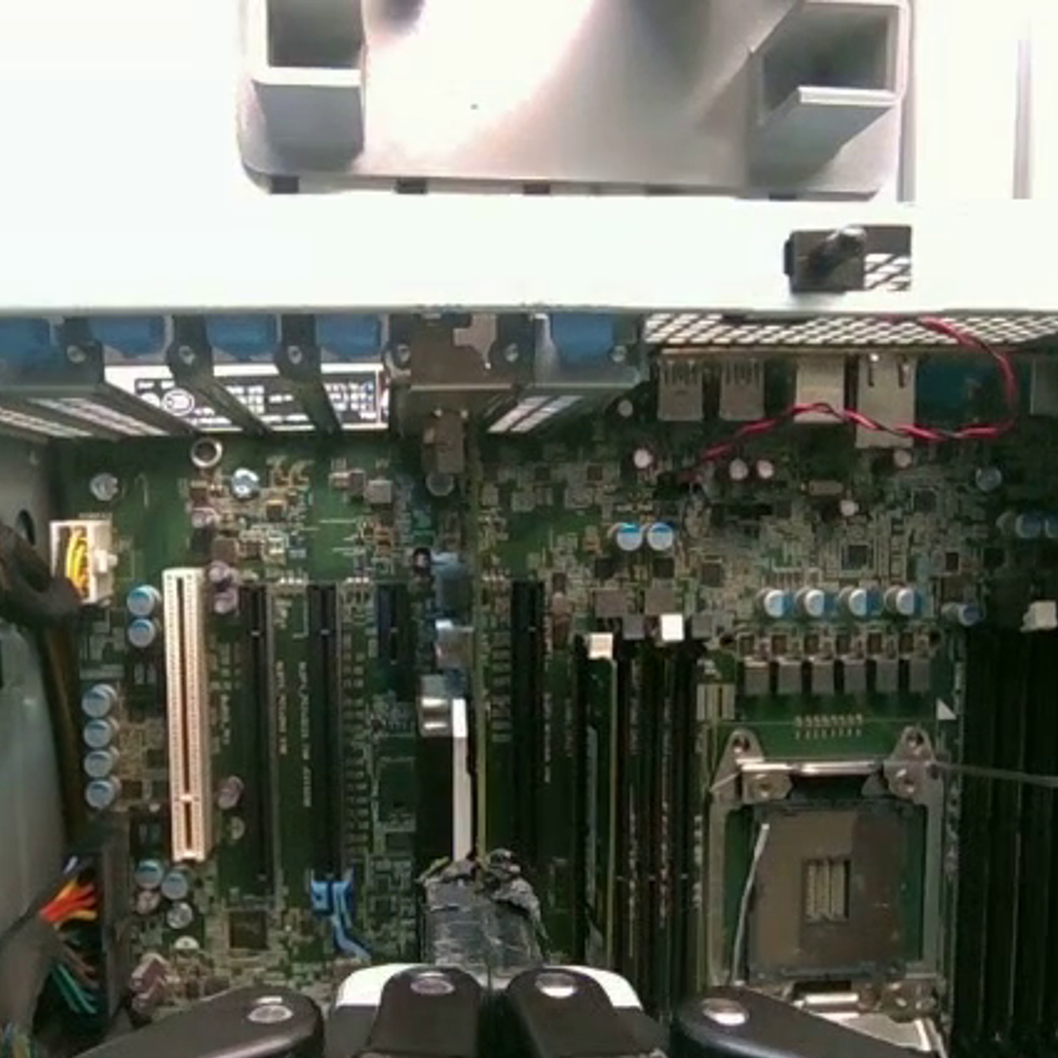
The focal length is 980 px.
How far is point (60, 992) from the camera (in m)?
0.268
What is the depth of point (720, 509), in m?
0.299
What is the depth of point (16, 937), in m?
0.245
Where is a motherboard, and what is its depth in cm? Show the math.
Pixel: (638, 653)
Edges: (83, 687), (967, 687)
Span in pixels = 967 − 83 = 884 px
Actual span ≈ 27.5 cm
Depth = focal length × actual span / span in pixels = 980 × 27.5 / 884 = 30.5 cm
